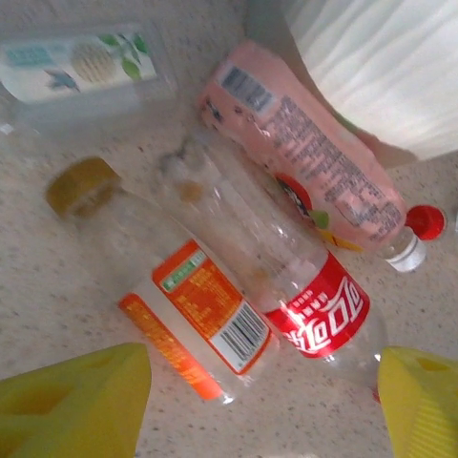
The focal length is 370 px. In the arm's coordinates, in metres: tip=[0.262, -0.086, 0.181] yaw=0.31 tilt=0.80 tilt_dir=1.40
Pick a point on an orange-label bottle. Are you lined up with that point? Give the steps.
Orange-label bottle: pixel (195, 324)
Where the gripper would land, going straight down: (170, 335)
Gap right in the image: about 0.012 m
Gap up in the image: about 0.005 m
Image right, in the arm's axes = (cos(yaw), sin(yaw)) = (cos(0.31), sin(0.31)) = (0.952, 0.305)
Image up, in the arm's axes = (-sin(yaw), cos(yaw)) = (-0.305, 0.952)
Move = gap right * image right + gap up * image up = 0.012 * (0.952, 0.305) + 0.005 * (-0.305, 0.952) = (0.010, 0.008) m
Target = tip + move = (0.262, -0.086) + (0.010, 0.008) = (0.272, -0.078) m
Length of the move = sqrt(0.010^2 + 0.008^2) = 0.013 m
Lined up (within 0.02 m)? 0.013 < 0.02, so yes
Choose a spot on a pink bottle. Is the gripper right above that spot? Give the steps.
Pink bottle: pixel (305, 172)
Where the gripper would land, going straight down: (170, 335)
Gap right in the image: about 0.084 m
Gap up in the image: about 0.103 m
Image right, in the arm's axes = (cos(yaw), sin(yaw)) = (cos(0.31), sin(0.31)) = (0.952, 0.305)
Image up, in the arm's axes = (-sin(yaw), cos(yaw)) = (-0.305, 0.952)
Move = gap right * image right + gap up * image up = 0.084 * (0.952, 0.305) + 0.103 * (-0.305, 0.952) = (0.049, 0.124) m
Target = tip + move = (0.262, -0.086) + (0.049, 0.124) = (0.311, 0.038) m
Length of the move = sqrt(0.049^2 + 0.124^2) = 0.133 m
Lined up (within 0.02 m)? 0.133 >= 0.02, so no
